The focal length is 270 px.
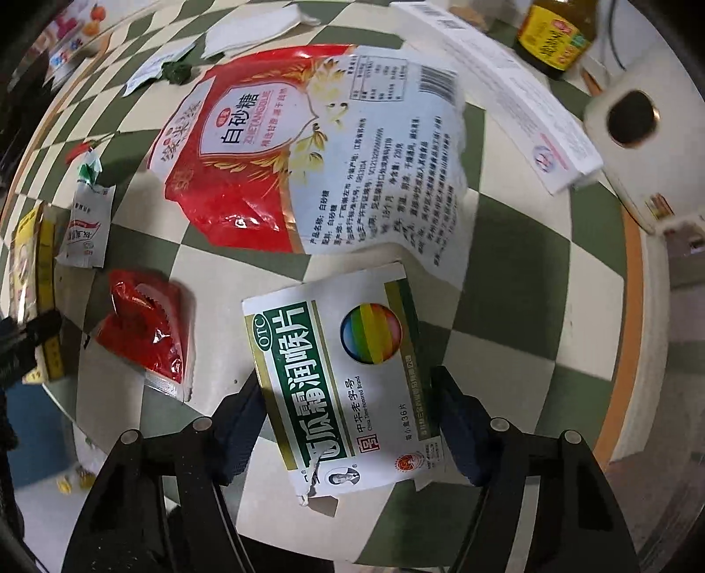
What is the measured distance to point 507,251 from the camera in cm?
11.7

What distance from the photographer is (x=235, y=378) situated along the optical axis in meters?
0.11

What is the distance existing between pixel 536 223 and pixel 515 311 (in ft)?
0.17

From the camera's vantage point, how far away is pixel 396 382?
0.336ft

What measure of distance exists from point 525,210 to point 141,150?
0.24m

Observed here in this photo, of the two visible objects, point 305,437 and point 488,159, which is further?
point 488,159

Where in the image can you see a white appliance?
[630, 132]

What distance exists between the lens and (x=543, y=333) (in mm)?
113

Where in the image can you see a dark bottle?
(555, 35)

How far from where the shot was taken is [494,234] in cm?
11.8

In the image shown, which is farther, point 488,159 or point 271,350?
point 488,159

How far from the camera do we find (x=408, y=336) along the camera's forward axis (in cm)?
10.3

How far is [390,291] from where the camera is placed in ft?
0.34

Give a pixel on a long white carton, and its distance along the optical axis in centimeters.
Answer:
(506, 92), 10.9 centimeters

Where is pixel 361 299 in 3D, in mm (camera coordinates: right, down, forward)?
(4, 0, 104)

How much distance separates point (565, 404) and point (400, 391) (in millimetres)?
104

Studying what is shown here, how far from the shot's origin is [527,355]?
0.366 feet

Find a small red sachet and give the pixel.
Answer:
(146, 334)

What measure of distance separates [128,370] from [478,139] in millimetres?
235

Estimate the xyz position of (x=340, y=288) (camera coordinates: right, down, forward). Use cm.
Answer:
(-0.4, -0.4, 10.4)
